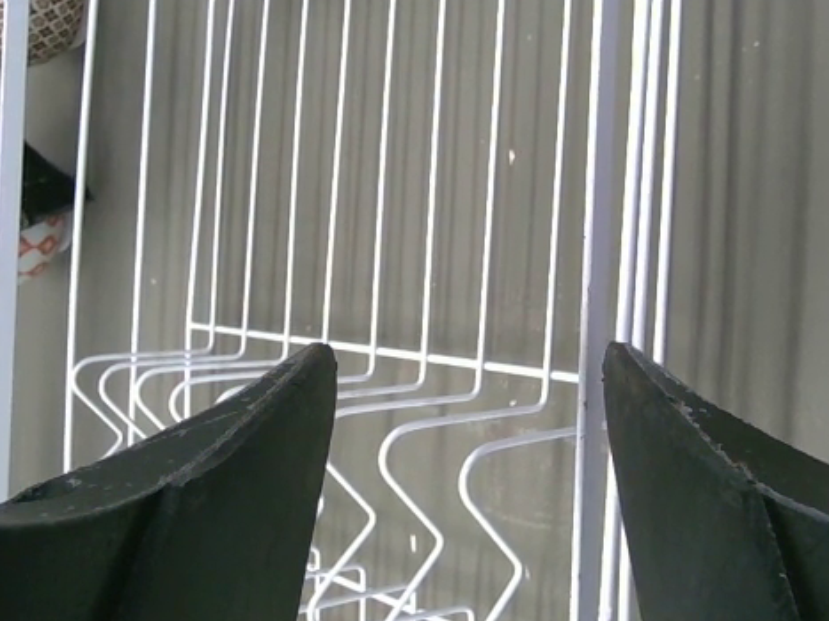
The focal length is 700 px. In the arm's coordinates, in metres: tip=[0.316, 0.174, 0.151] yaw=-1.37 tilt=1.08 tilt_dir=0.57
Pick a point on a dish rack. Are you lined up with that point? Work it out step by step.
Dish rack: at (425, 149)
Going straight down, the gripper lands at: (673, 347)
Offset right in the image ~ -0.117 m
Offset up in the image ~ 0.091 m
Image right, in the arm's axes = (cos(yaw), sin(yaw)) = (cos(-1.37), sin(-1.37)) = (0.199, -0.980)
Image up, in the arm's axes = (-sin(yaw), cos(yaw)) = (0.980, 0.199)
Move = offset right * image right + offset up * image up = -0.117 * (0.199, -0.980) + 0.091 * (0.980, 0.199) = (0.066, 0.133) m
New position = tip + move = (0.316, 0.174) + (0.066, 0.133) = (0.382, 0.307) m
Length of the move = sqrt(0.066**2 + 0.133**2) = 0.148 m
Lined up (within 0.02 m)? 0.148 >= 0.02, so no
